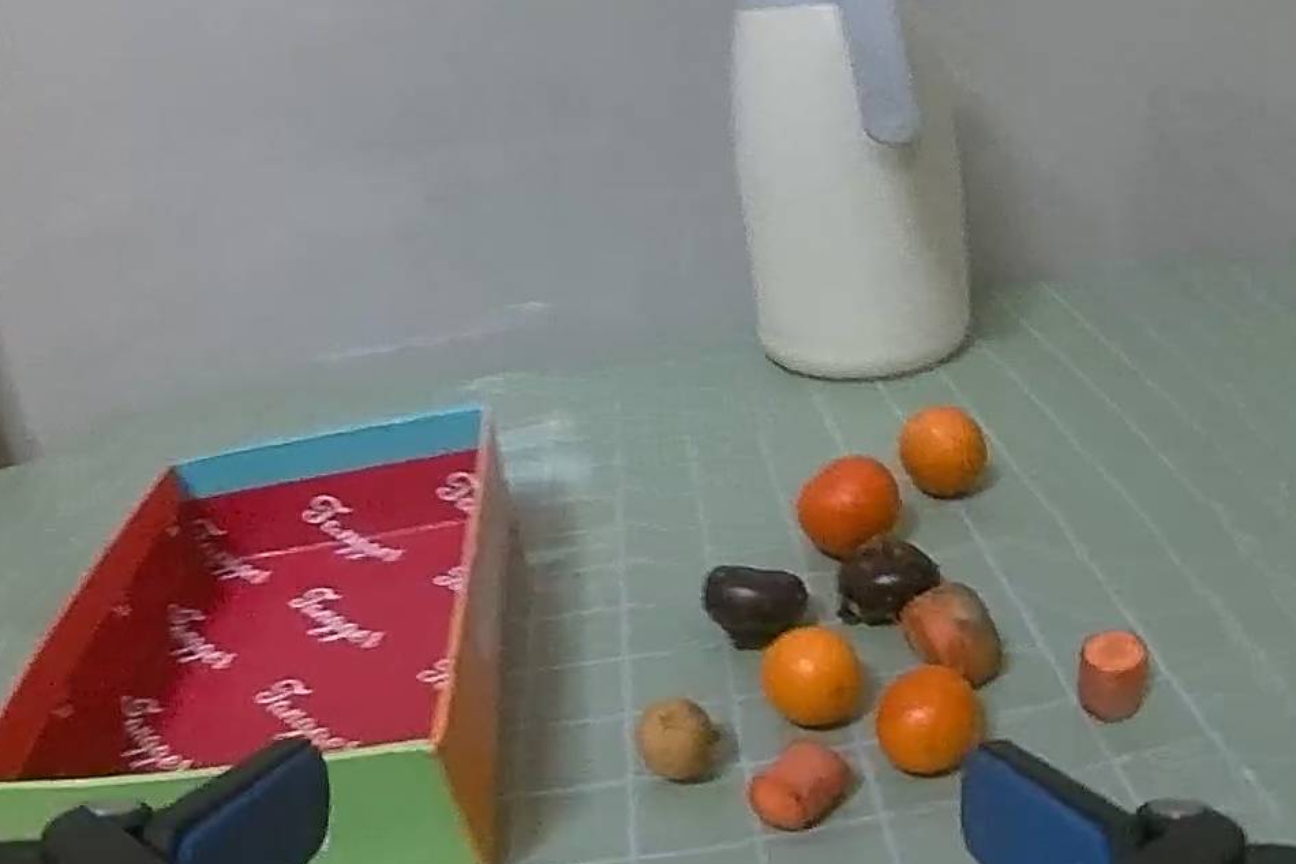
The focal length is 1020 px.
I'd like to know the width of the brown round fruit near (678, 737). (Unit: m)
~0.025 m.
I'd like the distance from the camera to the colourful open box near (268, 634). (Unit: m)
~0.409 m.
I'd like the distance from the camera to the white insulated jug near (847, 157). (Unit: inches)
~19.1 in.
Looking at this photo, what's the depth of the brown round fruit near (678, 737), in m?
~0.296 m.
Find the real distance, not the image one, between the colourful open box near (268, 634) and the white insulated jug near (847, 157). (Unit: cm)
~35.6 cm.
